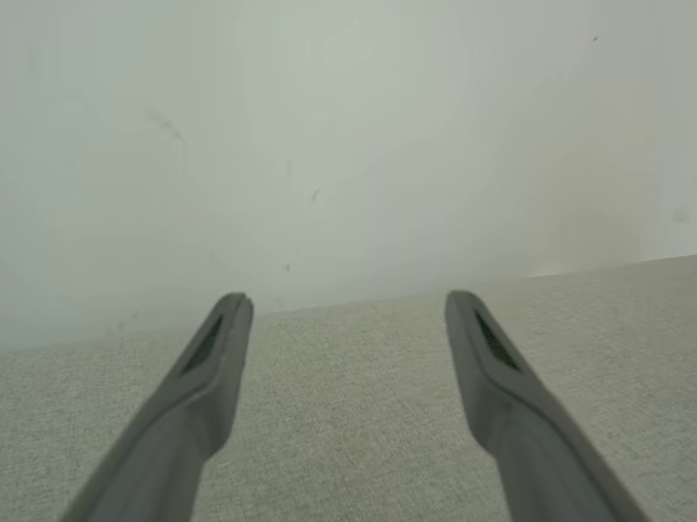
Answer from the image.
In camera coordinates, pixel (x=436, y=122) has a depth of 60 cm.
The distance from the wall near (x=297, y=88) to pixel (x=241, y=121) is 7 cm.
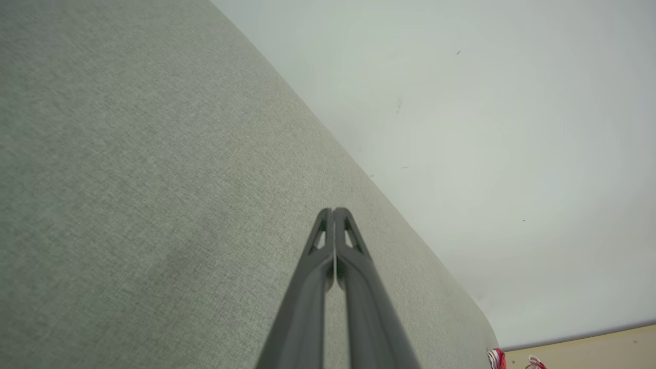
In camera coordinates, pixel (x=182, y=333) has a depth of 13 cm.
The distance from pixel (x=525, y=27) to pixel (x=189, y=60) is 62 cm.
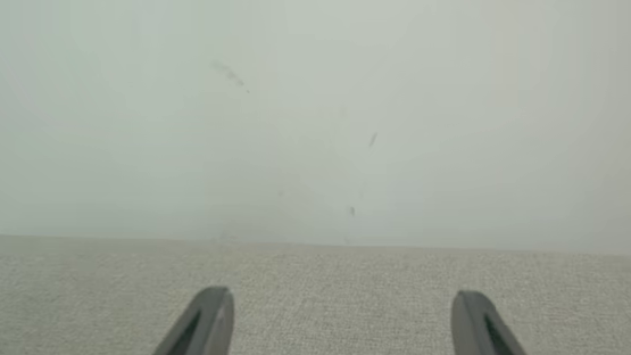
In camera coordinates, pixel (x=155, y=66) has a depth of 68 cm.
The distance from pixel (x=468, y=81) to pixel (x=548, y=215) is 19 cm.
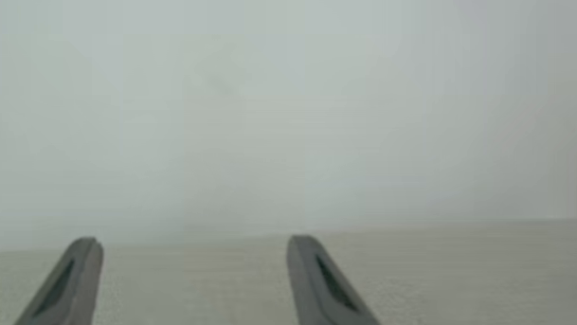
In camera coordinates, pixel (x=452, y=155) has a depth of 78 cm.
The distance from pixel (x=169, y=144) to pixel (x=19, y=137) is 20 cm.
